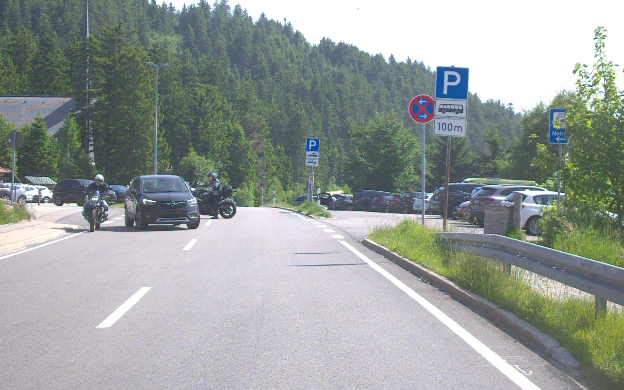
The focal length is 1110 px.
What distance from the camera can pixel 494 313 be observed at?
39.1 feet

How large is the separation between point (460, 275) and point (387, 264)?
4.31 m

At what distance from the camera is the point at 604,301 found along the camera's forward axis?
32.6 ft

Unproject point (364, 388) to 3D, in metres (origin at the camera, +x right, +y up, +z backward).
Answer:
(0.40, -1.42, -8.08)

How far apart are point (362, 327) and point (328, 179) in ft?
111

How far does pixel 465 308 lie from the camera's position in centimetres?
1291

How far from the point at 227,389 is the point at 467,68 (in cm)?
1326

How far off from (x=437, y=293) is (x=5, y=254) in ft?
35.7

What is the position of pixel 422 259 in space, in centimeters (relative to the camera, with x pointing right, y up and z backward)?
(184, -112, -1823)

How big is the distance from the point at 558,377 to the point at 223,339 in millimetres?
3232

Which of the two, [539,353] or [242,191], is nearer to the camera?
[539,353]

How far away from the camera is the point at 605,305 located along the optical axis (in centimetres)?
995

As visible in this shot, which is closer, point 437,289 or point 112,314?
point 112,314

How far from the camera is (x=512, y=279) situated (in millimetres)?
12960

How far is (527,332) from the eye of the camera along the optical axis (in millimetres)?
10430

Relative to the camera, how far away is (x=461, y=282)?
14.7 meters

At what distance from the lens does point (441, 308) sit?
12926mm

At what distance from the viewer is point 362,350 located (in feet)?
32.2

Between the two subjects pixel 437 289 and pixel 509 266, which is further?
pixel 437 289

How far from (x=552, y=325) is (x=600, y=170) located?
1220cm

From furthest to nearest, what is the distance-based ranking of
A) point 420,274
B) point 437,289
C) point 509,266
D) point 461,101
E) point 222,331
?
point 461,101 → point 420,274 → point 437,289 → point 509,266 → point 222,331

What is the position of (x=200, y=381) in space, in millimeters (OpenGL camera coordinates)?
(-813, -1397, -8237)

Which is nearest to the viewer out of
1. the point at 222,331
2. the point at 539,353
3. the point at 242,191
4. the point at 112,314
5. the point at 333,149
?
the point at 539,353
